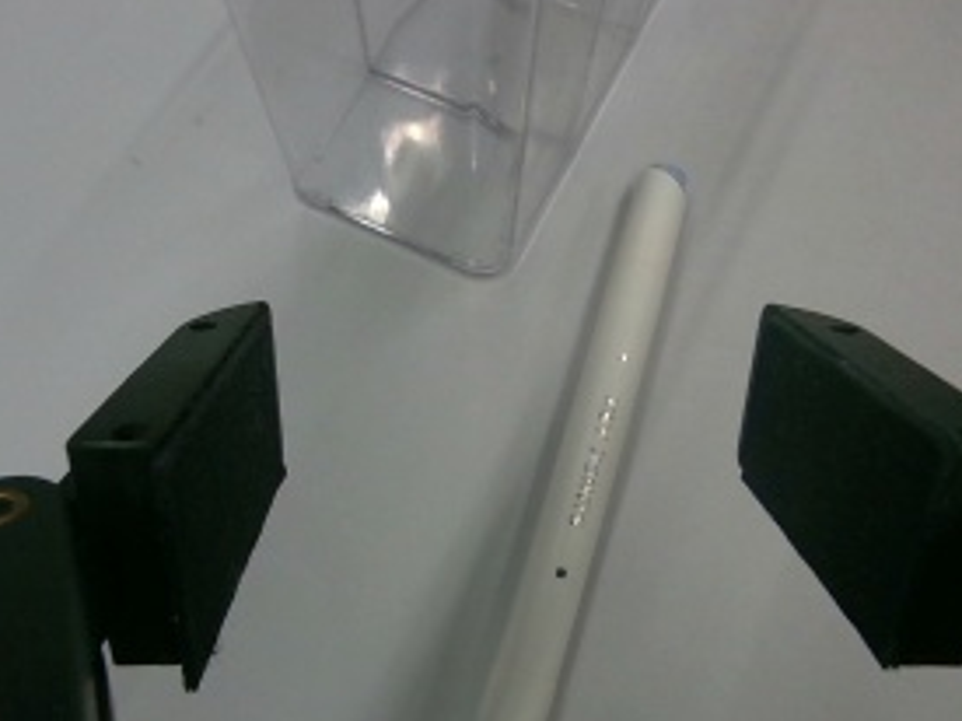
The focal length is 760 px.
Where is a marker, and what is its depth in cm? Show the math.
Position in the image: (522, 687)
Edges: (551, 482), (605, 497)
Size in pixels = sqrt((605 - 551)**2 + (497 - 482)**2) = 56 px
Real size ~ 1.1 cm
Depth = focal length * real size / size in pixels = 760 * 1.1 / 56 = 14.9 cm
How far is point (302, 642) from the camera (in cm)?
15.7
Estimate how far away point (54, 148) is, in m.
0.199
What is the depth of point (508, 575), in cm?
16.0
